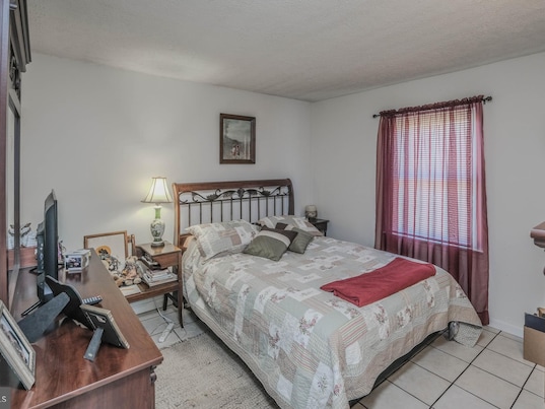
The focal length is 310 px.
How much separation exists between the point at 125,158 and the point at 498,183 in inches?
143

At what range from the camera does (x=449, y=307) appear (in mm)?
2628

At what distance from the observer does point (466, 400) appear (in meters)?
2.11

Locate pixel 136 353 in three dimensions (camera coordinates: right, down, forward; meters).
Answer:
(-0.49, 0.54, 1.14)

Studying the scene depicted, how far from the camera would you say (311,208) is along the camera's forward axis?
15.0 feet

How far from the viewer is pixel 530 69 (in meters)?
2.74

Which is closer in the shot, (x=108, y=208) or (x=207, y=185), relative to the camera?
(x=108, y=208)

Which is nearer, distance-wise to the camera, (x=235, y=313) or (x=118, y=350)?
(x=118, y=350)

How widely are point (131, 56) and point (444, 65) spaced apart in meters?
2.88

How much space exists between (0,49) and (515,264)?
377 centimetres

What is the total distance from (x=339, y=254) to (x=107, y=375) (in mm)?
2475

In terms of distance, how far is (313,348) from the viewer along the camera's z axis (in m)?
1.79

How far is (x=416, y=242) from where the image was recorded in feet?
11.5

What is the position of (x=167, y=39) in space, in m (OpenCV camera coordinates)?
(-0.80, -1.26, 2.39)

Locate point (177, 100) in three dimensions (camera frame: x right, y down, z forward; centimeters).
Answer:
(-106, -114, 346)

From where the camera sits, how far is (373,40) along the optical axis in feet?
7.92

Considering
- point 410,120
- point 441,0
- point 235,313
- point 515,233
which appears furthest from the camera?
point 410,120

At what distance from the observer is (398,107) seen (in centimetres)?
366

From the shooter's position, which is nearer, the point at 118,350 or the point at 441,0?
the point at 118,350

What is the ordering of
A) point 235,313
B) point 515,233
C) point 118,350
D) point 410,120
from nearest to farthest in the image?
1. point 118,350
2. point 235,313
3. point 515,233
4. point 410,120

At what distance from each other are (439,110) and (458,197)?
91 cm

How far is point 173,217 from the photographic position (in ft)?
11.5

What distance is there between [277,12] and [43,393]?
218cm
